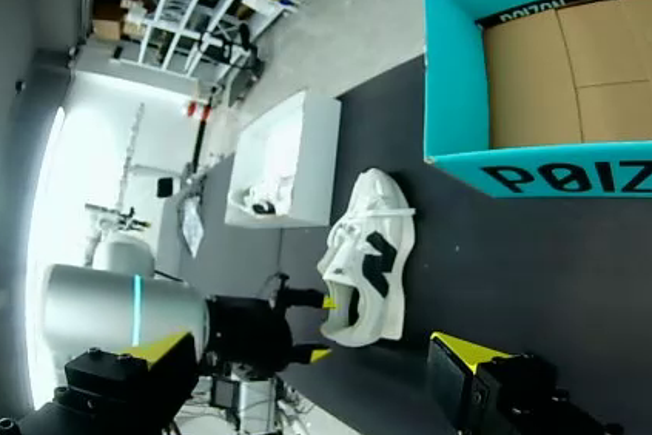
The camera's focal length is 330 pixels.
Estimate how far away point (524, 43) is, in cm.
34.6
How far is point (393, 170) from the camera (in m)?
0.560
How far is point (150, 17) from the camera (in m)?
3.144
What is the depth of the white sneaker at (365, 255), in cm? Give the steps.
Actual span ~ 27.3 cm
Edge pixels: (354, 345), (376, 169)
Span in pixels = sqrt((376 - 354)**2 + (345 - 169)**2) = 177 px
Distance from the camera = focal length * actual span / span in pixels = 330 * 27.3 / 177 = 50.9 cm
